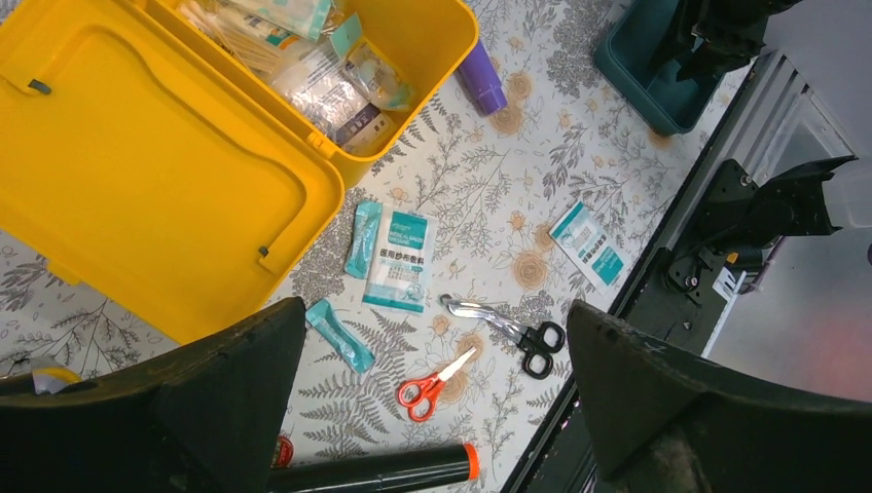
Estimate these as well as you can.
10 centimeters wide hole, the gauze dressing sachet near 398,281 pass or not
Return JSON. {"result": true}
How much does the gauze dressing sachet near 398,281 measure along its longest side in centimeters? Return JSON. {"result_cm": 9.6}
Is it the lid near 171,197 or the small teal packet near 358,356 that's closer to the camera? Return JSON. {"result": "lid"}
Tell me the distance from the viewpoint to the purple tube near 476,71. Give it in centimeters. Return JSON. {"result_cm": 44.9}
